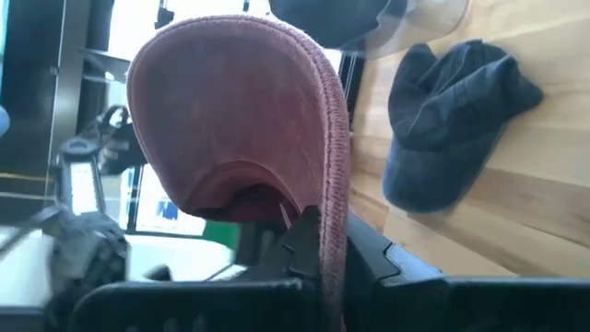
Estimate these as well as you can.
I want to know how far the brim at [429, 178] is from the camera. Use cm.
33.4 centimetres.
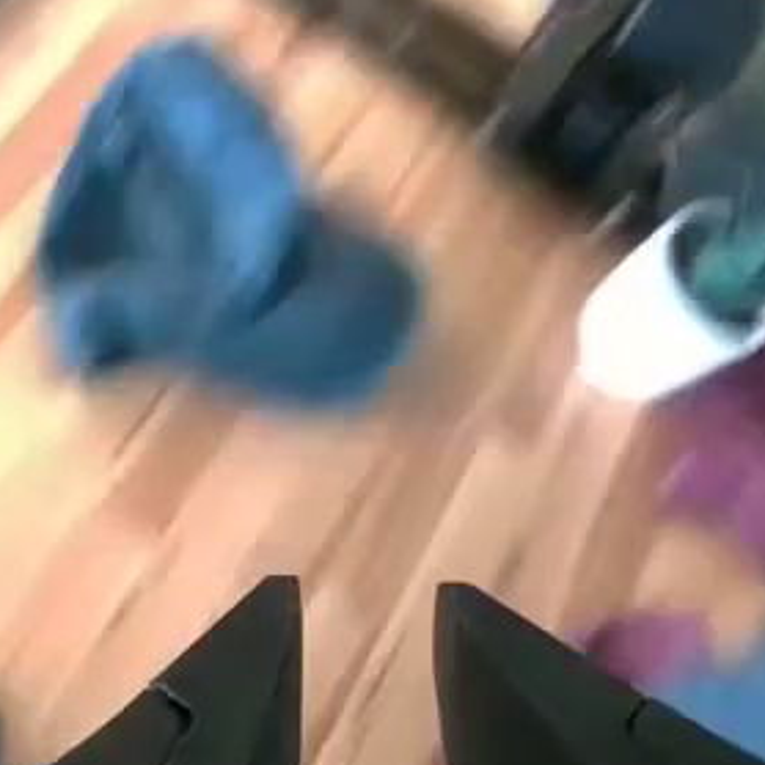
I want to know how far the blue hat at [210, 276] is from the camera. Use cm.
48.7 centimetres.
